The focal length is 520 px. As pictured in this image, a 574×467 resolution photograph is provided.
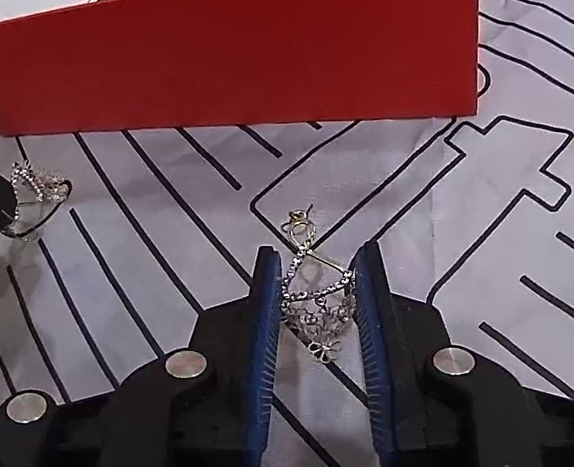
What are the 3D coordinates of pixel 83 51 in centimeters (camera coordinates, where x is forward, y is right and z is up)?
(17.6, -7.7, 6.5)

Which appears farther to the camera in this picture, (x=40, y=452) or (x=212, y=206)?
(x=212, y=206)

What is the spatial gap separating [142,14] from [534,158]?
0.457 feet

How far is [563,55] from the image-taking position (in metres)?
0.18

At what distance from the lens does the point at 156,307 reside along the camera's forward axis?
0.17 metres

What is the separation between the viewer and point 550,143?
161mm

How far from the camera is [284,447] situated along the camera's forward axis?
0.448 ft

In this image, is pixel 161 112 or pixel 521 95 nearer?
pixel 521 95

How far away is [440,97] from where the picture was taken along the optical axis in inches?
6.70

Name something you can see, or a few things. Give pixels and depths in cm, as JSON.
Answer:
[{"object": "silver filigree earring", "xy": [36, 197], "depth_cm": 20.8}]

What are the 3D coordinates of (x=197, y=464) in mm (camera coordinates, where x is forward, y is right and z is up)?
(72, -13, -35)

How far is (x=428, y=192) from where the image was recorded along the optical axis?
165 mm

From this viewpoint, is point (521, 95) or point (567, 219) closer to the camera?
point (567, 219)

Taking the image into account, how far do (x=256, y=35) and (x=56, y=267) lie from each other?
0.11 metres

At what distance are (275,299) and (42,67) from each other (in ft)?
0.48

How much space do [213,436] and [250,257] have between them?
0.10 metres

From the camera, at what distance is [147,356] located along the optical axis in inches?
6.31

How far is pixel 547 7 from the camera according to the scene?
7.62 inches
